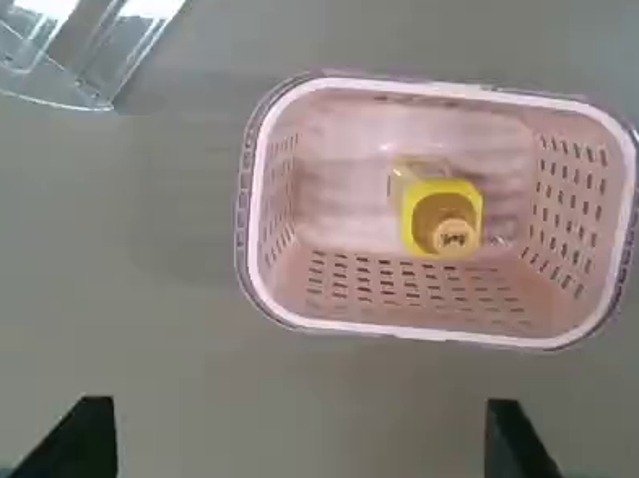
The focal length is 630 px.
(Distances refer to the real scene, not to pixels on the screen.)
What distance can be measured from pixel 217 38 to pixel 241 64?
0.112ft

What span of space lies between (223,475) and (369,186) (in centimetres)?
36.9

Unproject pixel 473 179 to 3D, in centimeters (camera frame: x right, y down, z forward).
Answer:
(15.6, -6.0, 63.0)

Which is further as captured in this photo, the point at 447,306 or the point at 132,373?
the point at 132,373

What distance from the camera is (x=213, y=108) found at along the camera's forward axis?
0.626m

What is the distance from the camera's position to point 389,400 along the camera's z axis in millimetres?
700

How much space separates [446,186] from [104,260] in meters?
0.384

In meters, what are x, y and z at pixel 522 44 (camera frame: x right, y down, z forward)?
(0.199, -0.191, 0.602)

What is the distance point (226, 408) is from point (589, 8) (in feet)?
1.838

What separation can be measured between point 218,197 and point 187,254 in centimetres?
7.0

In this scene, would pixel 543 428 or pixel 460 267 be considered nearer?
pixel 460 267

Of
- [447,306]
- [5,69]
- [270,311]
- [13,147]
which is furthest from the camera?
[13,147]

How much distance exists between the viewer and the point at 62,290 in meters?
0.679

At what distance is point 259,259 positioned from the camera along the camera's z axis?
0.486 metres

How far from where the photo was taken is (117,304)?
2.236 feet

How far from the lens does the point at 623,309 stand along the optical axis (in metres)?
0.666

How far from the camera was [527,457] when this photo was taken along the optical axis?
11.4 centimetres

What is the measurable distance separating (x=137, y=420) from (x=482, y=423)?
38.2cm

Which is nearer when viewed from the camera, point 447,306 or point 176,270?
point 447,306

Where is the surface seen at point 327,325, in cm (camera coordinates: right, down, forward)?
(0.7, 6.7, 49.6)

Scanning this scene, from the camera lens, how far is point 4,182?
0.652 meters

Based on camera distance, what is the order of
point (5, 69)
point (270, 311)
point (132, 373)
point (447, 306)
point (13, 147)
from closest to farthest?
point (270, 311), point (447, 306), point (5, 69), point (13, 147), point (132, 373)

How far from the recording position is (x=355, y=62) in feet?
2.004
